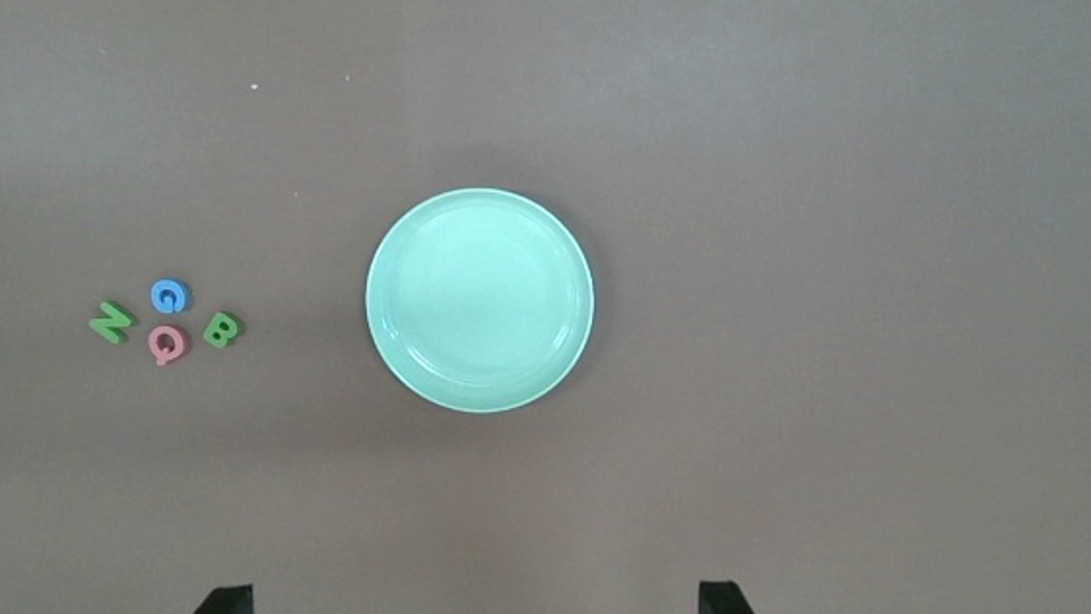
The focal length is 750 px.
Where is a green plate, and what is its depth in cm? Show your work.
Location: (480, 302)
Edges: (367, 300), (593, 300)
Size in pixels = 593 - 367 = 226 px
Physical size ~ 19.8 cm
Depth = focal length * physical size / size in pixels = 750 * 19.8 / 226 = 65.7 cm
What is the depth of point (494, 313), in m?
0.679
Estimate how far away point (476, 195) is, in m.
0.648
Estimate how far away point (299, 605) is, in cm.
75.2
